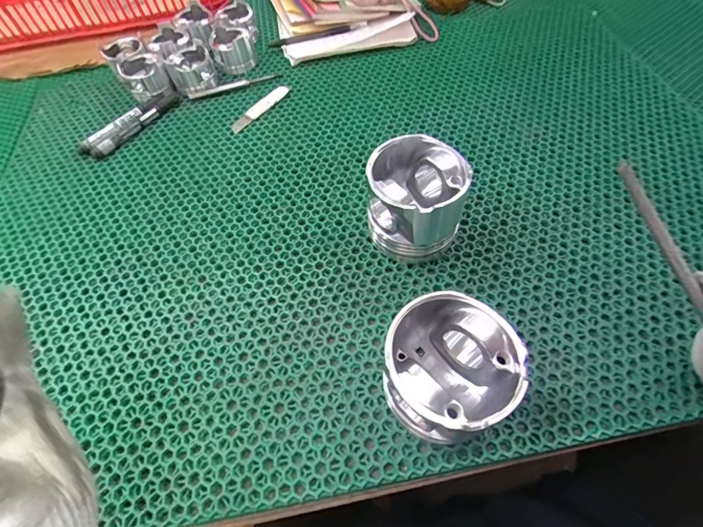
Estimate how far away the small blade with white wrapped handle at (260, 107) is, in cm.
54.9
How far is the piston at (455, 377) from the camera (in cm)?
29.4
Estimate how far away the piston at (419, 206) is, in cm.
38.1
